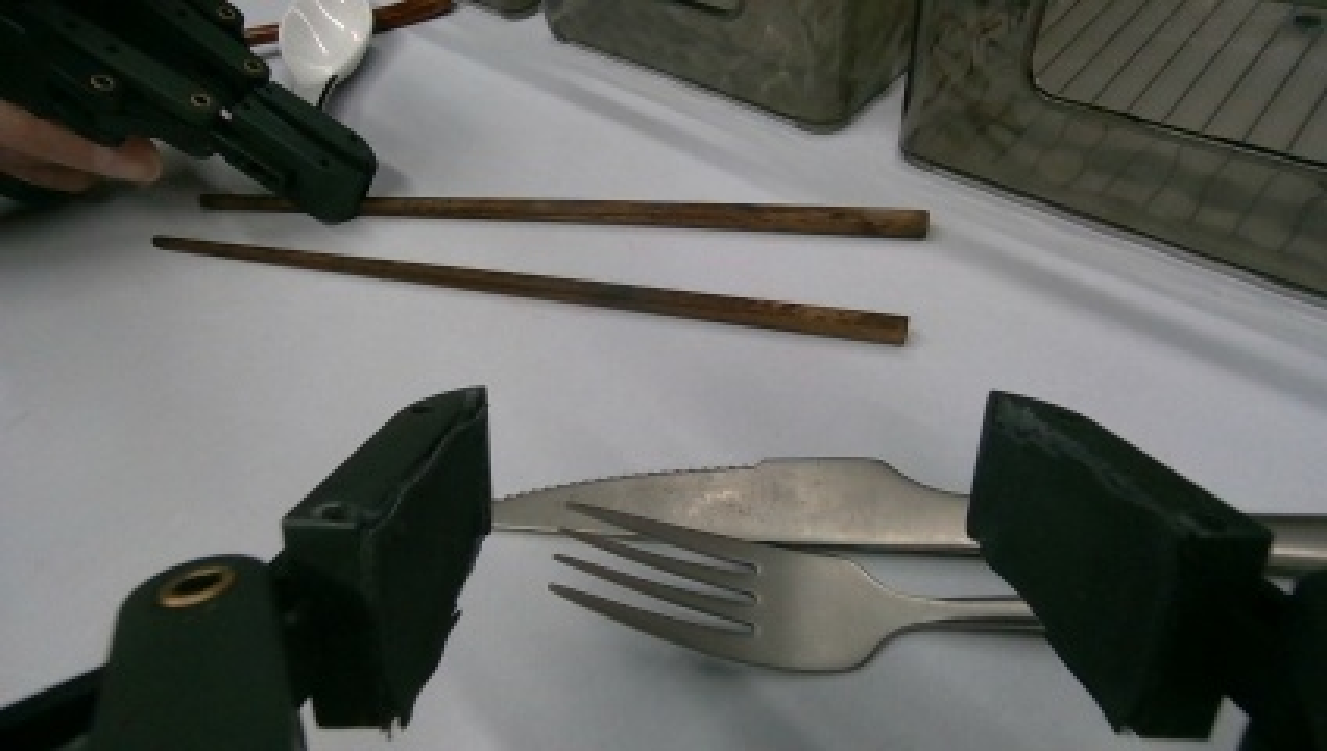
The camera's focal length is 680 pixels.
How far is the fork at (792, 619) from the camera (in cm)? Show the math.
True size ~ 2.2 cm
Endpoints: (782, 667), (806, 553)
Size in pixels = sqrt((806 - 782)**2 + (667 - 553)**2) = 116 px
Depth = focal length * true size / size in pixels = 680 * 2.2 / 116 = 12.9 cm
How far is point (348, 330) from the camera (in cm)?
19.8
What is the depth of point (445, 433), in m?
0.079
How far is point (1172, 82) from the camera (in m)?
0.208
